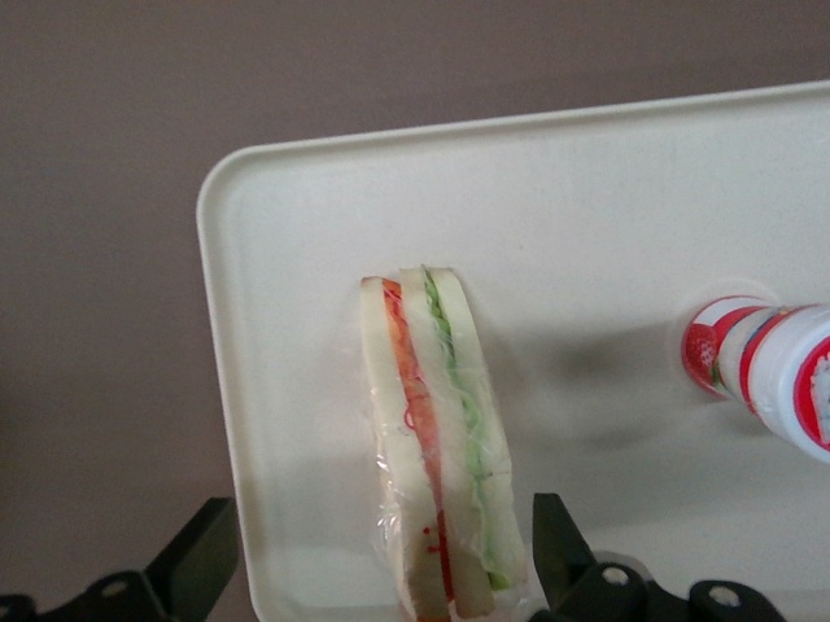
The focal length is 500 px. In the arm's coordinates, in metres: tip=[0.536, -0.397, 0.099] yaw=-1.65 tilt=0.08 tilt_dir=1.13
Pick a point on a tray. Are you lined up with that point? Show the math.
Tray: at (585, 233)
Where the gripper would land: (388, 458)
Gap right in the picture: about 0.087 m
Gap up in the picture: about 0.080 m
Picture right, in the arm's axes = (cos(yaw), sin(yaw)) = (cos(-1.65), sin(-1.65)) = (-0.079, -0.997)
Picture up, in the arm's axes = (-sin(yaw), cos(yaw)) = (0.997, -0.079)
Move = gap right * picture right + gap up * picture up = 0.087 * (-0.079, -0.997) + 0.080 * (0.997, -0.079) = (0.073, -0.093) m
New position = tip + move = (0.536, -0.397) + (0.073, -0.093) = (0.609, -0.490) m
Length of the move = sqrt(0.073^2 + (-0.093)^2) = 0.118 m
Lined up (within 0.02 m)? 0.118 >= 0.02, so no
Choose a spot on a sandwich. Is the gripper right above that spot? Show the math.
Sandwich: at (433, 442)
Where the gripper would land: (388, 458)
Gap right in the picture: about 0.017 m
Gap up in the picture: about 0.003 m
Picture right, in the arm's axes = (cos(yaw), sin(yaw)) = (cos(-1.65), sin(-1.65)) = (-0.079, -0.997)
Picture up, in the arm's axes = (-sin(yaw), cos(yaw)) = (0.997, -0.079)
Move = gap right * picture right + gap up * picture up = 0.017 * (-0.079, -0.997) + 0.003 * (0.997, -0.079) = (0.002, -0.017) m
New position = tip + move = (0.536, -0.397) + (0.002, -0.017) = (0.538, -0.414) m
Length of the move = sqrt(0.002^2 + (-0.017)^2) = 0.017 m
Lined up (within 0.02 m)? 0.017 < 0.02, so yes
